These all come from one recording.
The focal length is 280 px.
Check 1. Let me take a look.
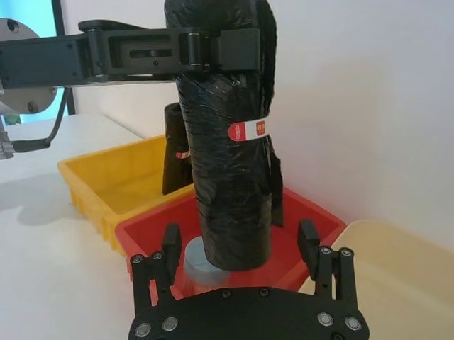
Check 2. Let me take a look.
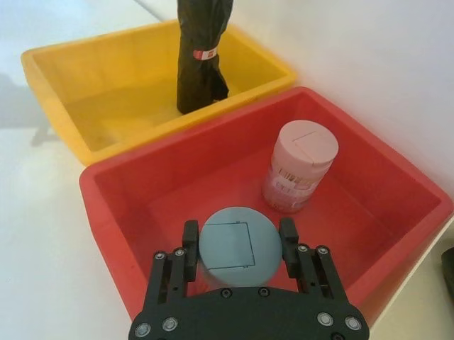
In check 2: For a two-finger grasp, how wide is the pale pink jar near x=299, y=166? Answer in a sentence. I'd say 0.046 metres.
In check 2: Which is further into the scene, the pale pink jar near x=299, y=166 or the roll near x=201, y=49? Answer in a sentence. The roll lies farther out.
